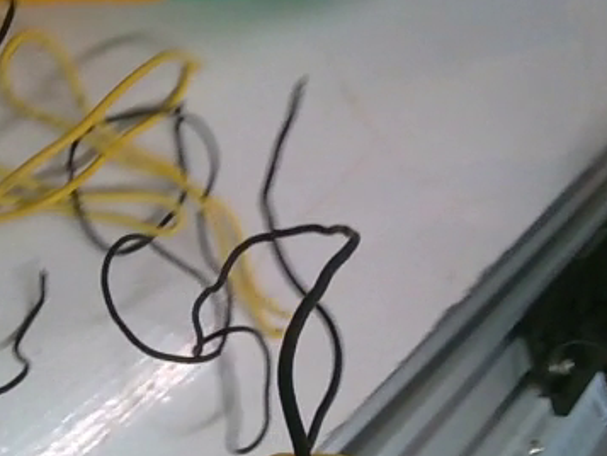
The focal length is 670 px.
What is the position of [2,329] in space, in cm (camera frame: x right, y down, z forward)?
(-8.6, 2.9, 19.0)

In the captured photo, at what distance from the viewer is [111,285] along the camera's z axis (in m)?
0.21

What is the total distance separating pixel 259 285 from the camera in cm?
25.3

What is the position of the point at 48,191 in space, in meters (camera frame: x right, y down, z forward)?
(-0.076, -0.011, 0.197)

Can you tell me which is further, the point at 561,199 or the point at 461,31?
the point at 561,199

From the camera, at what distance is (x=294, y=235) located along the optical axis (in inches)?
10.53

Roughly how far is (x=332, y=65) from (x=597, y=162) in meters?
0.25

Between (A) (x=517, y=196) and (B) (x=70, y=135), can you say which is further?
(A) (x=517, y=196)

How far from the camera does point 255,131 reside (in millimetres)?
257

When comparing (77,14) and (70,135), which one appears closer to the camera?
(70,135)

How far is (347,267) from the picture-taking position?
0.29 meters

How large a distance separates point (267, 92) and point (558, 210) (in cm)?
23.4

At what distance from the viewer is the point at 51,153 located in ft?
0.61

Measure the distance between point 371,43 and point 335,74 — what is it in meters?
0.03

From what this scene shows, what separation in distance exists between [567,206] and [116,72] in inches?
12.09

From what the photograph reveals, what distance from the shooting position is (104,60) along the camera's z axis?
0.707ft

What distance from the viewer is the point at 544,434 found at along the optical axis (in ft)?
1.28
